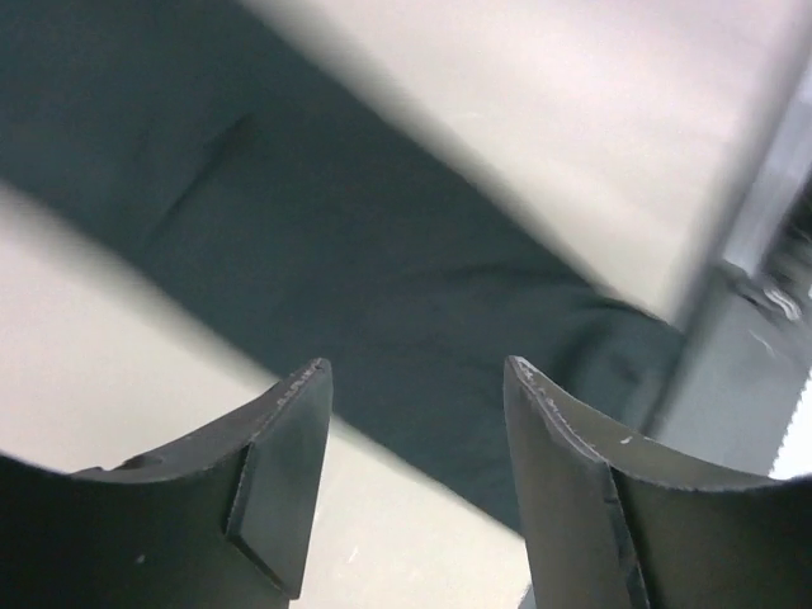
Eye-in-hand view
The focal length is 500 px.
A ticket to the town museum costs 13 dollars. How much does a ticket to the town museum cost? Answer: A ticket to the town museum costs 13 dollars.
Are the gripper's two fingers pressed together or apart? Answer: The gripper's two fingers are apart, with a gap between them.
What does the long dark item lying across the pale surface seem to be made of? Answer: Fabric
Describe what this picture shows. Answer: Two dark gripper fingers are held above a strip of dark, slightly wrinkled cloth lying diagonally across a pale surface.
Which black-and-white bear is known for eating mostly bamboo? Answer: The giant panda
How far off are the gripper fingertips from the black cloth seen at column 381, row 253? Answer: 10.1 inches
